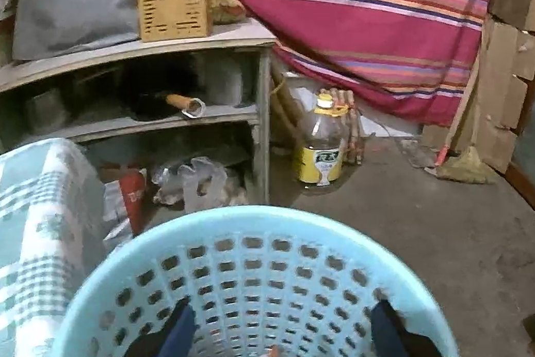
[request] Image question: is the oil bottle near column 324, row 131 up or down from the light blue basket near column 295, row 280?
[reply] Up
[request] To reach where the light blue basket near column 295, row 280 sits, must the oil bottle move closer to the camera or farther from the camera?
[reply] Closer
